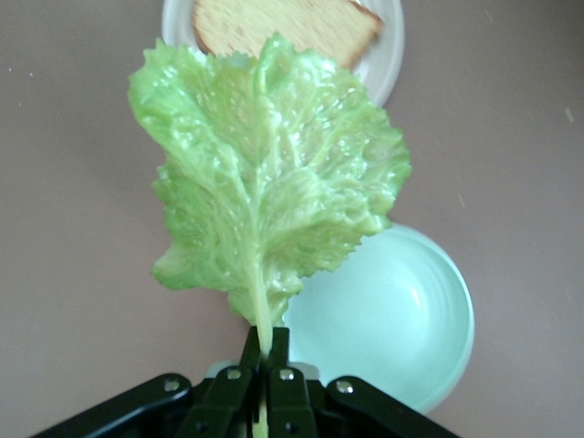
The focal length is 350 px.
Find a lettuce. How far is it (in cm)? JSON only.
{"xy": [286, 168], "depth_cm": 13.2}
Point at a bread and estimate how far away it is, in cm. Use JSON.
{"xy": [338, 27], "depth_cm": 28.7}
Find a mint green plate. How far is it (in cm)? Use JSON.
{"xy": [386, 319], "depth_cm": 33.9}
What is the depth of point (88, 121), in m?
0.319
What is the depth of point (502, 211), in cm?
33.3
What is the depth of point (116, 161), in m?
0.324
